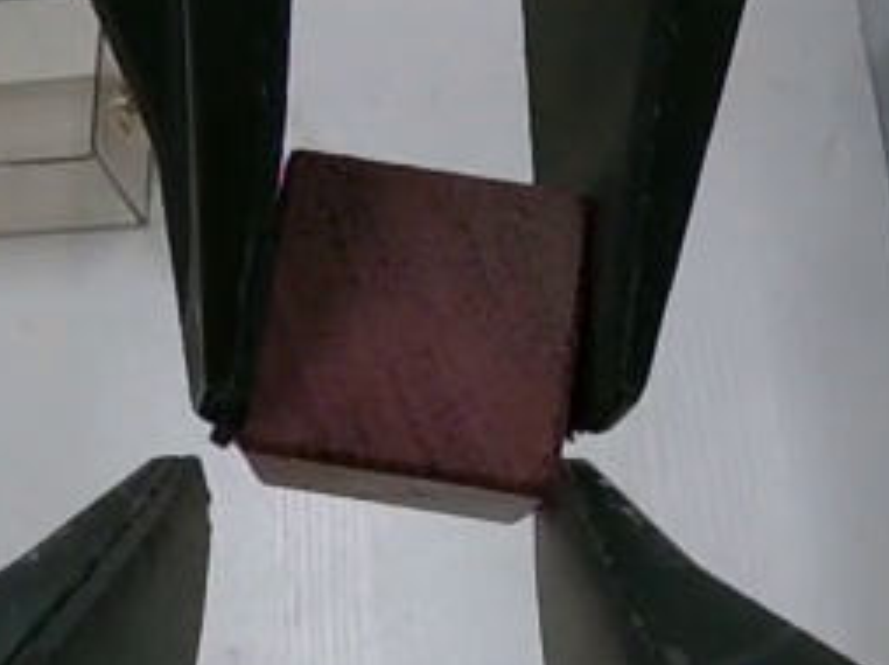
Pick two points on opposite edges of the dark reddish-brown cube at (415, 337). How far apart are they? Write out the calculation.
True size ~ 2.8 cm
Opposite edges: (270, 313), (571, 363)
Apparent size = sqrt((571 - 270)**2 + (363 - 313)**2) = 305 px
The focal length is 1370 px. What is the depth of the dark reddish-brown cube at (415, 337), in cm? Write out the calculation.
Depth = focal length * true size / apparent size = 1370 * 2.8 / 305 = 12.6 cm
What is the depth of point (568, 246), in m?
0.129
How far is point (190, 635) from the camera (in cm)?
14.0
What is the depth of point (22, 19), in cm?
58.0
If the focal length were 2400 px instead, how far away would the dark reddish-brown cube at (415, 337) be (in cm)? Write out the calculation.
Depth = focal length * true size / apparent size = 2400 * 2.8 / 305 = 22.0 cm
